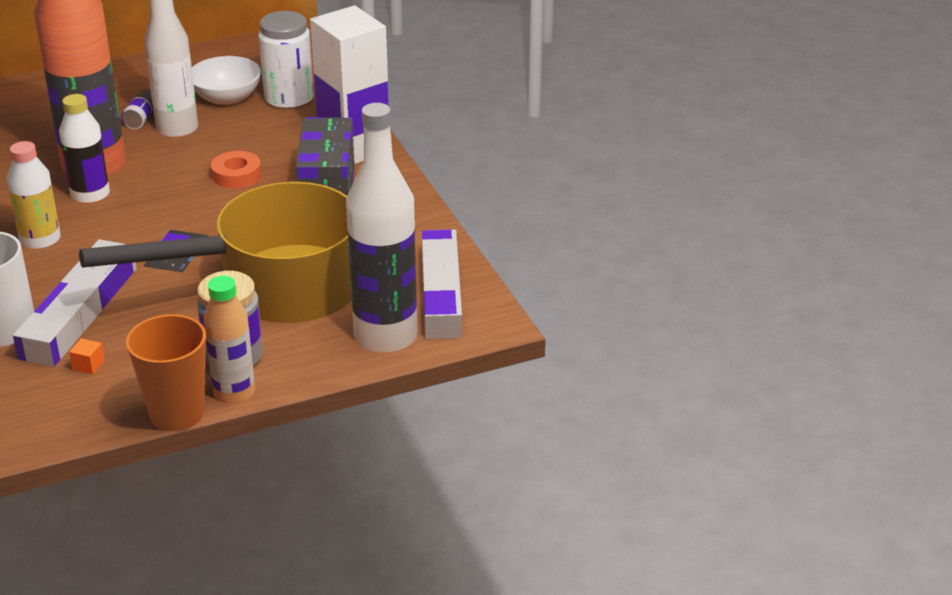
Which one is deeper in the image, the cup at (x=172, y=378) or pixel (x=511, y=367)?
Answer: pixel (x=511, y=367)
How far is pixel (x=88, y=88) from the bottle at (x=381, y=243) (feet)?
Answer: 1.9
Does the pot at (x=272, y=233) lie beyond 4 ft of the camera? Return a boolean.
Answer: True
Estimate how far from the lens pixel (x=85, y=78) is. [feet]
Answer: 6.8
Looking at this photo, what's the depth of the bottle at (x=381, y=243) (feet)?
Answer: 5.8
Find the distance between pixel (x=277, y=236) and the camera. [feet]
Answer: 6.6
